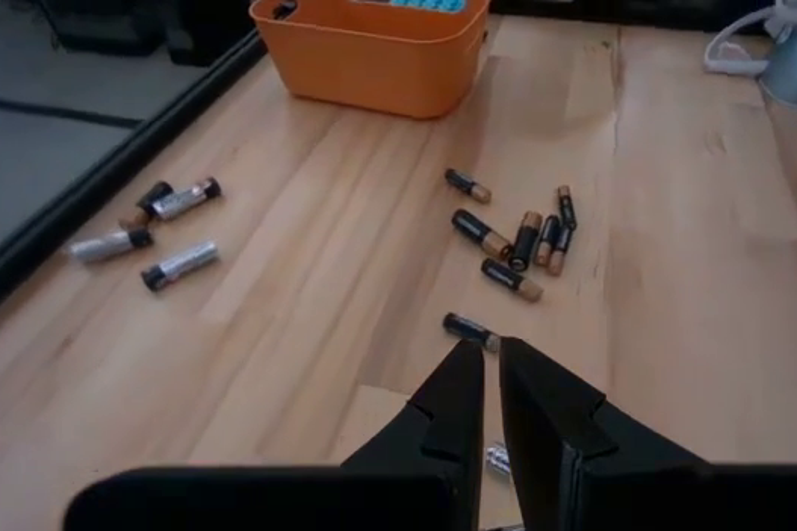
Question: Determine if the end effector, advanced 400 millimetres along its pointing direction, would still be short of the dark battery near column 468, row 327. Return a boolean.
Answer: false

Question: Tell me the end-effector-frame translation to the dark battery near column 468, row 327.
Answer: 6 millimetres to the right, then 73 millimetres down, then 169 millimetres forward

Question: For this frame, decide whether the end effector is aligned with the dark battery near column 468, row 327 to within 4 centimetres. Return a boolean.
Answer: false

